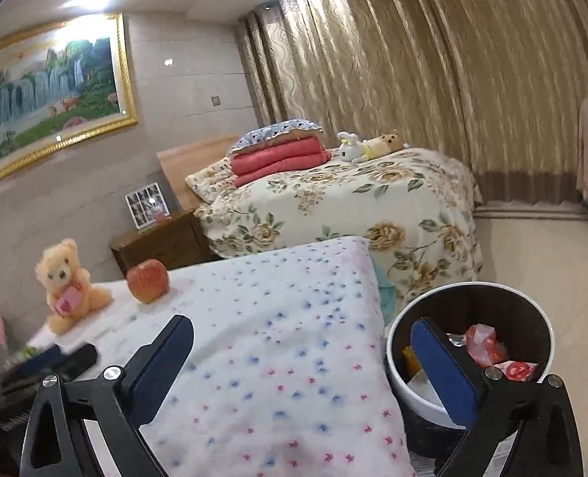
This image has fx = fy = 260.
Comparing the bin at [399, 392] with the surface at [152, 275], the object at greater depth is the surface at [152, 275].
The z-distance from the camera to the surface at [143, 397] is 6.2 centimeters.
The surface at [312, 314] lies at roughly 31.6 centimeters from the camera.
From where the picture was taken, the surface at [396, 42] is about 142.9 centimeters away.
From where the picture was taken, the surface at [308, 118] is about 212.7 centimeters away.
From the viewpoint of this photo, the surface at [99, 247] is 135.2 centimeters away.
